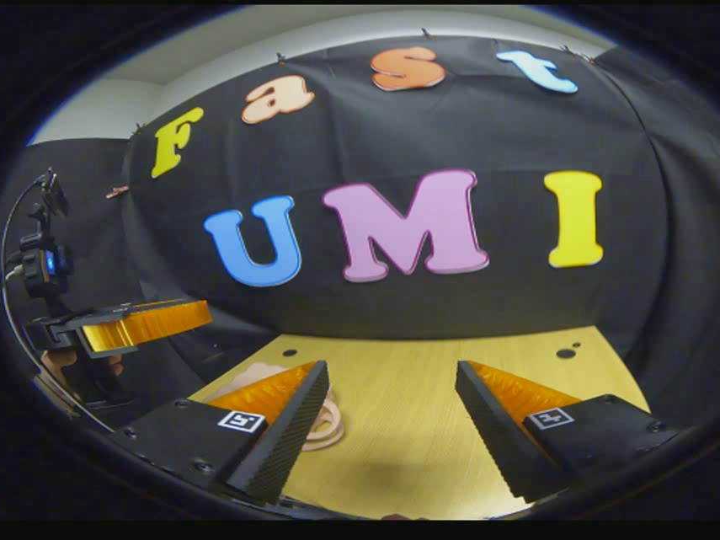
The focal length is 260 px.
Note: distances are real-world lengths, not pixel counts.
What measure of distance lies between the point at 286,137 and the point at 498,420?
2.529ft

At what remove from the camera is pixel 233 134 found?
550mm

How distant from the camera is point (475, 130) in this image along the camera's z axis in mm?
468

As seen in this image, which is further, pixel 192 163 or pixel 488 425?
pixel 192 163

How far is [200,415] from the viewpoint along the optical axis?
2.54 inches

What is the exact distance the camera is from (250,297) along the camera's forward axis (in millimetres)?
791

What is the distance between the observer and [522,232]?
524 mm

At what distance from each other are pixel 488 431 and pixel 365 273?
0.62 meters

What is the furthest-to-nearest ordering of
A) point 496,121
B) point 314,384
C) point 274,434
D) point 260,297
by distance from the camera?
point 260,297, point 496,121, point 314,384, point 274,434

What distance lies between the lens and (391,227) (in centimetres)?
62.0

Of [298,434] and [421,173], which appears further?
[421,173]

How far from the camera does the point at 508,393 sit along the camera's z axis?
0.09m

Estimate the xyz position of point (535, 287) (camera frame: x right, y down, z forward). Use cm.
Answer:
(46.9, 4.8, 56.4)

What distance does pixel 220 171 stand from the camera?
586 mm

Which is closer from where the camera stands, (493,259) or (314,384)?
(314,384)

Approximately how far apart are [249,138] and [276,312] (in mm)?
643

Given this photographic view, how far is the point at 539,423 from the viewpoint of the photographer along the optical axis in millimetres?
54

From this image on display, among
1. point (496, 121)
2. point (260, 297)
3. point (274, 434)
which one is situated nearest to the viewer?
point (274, 434)

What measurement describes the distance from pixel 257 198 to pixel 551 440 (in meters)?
0.78

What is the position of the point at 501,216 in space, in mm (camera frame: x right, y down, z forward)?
(333, -152, 528)

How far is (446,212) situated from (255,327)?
776 mm

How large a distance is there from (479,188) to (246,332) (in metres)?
0.93

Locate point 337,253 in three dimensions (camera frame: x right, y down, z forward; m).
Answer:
(-0.062, -0.050, 0.698)
